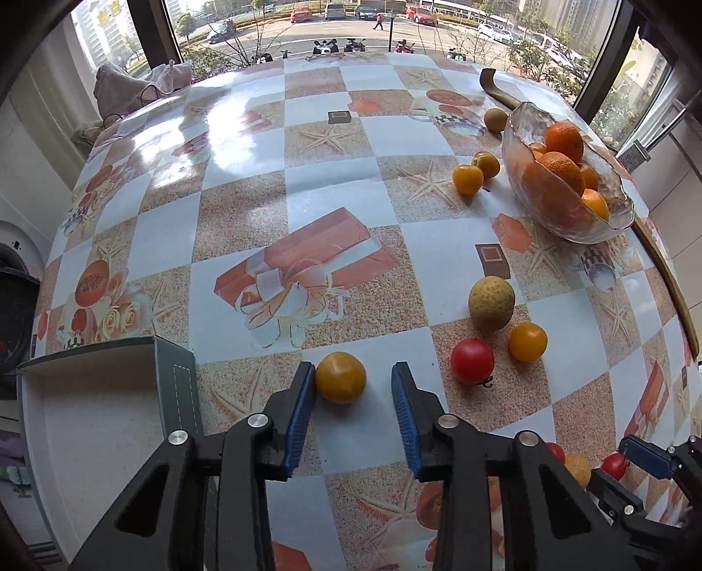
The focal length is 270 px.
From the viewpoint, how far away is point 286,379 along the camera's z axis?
127mm

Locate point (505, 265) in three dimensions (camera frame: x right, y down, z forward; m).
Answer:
(0.096, -0.022, 0.150)

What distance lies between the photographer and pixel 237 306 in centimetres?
14.0

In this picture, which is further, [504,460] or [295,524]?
[295,524]

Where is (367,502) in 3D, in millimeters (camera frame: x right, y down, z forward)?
(7, 98, 105)

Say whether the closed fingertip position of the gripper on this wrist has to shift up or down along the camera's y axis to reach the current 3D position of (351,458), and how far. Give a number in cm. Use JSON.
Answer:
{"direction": "down", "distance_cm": 4.1}

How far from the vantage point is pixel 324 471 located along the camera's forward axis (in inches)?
4.37

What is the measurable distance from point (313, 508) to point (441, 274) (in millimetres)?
143

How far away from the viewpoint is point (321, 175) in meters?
0.173

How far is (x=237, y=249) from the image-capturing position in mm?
153

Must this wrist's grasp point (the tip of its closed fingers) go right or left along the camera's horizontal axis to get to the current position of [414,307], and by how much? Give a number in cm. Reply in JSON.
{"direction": "right", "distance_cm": 3.2}

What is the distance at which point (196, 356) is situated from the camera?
130 mm

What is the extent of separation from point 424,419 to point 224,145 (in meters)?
0.249

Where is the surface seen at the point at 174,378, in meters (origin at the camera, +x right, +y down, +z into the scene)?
(-0.084, 0.036, 0.102)

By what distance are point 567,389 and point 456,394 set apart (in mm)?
81

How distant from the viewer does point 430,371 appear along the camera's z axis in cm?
12.9

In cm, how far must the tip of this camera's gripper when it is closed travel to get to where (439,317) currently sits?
5.3

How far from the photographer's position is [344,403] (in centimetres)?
12.3

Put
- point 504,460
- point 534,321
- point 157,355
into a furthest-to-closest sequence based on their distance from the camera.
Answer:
point 534,321, point 157,355, point 504,460

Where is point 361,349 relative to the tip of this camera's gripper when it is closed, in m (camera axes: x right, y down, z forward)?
(0.004, -0.010, 0.002)

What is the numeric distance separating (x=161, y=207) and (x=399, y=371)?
0.694 ft

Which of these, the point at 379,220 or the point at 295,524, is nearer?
the point at 295,524

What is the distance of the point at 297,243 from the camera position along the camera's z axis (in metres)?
0.154

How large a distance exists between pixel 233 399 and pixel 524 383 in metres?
0.158

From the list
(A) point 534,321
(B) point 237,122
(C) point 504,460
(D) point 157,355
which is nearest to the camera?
(C) point 504,460

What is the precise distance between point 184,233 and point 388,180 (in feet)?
0.483

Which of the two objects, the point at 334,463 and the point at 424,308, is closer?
the point at 334,463
